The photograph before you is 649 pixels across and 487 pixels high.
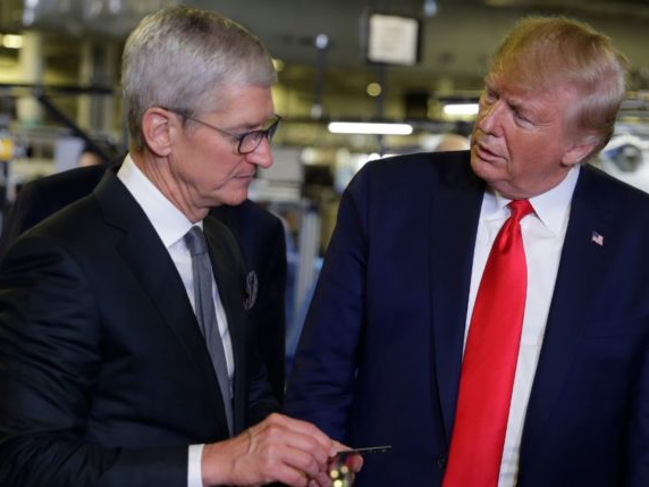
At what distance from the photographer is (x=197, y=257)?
1.94 m

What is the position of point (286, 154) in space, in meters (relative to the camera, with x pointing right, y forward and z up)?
(-0.28, 9.71, 0.65)

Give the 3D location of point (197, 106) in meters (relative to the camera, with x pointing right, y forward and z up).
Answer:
(-0.18, 1.83, 0.19)

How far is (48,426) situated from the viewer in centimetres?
168

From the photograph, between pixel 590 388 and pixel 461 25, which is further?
pixel 461 25

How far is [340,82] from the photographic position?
1046 inches

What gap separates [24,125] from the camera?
540 inches

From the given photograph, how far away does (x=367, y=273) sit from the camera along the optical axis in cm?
215

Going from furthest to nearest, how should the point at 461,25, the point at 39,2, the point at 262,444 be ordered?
1. the point at 461,25
2. the point at 39,2
3. the point at 262,444

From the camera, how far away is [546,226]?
216 cm

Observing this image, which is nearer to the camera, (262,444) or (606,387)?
(262,444)

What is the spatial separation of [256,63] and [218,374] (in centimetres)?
45

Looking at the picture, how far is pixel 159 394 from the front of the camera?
5.91 ft

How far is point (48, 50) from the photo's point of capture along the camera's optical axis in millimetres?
23370

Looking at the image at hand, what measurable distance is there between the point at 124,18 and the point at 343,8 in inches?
195

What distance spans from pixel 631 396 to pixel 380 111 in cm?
769

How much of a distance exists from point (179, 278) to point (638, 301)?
76 cm

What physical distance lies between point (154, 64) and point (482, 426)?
2.47 ft

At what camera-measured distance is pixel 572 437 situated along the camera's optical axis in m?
2.07

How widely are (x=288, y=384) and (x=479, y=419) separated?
34 cm

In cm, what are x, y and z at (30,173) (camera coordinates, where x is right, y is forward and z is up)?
(-291, 1314, 70)

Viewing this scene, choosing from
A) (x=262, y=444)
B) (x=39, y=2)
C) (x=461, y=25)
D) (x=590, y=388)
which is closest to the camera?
(x=262, y=444)
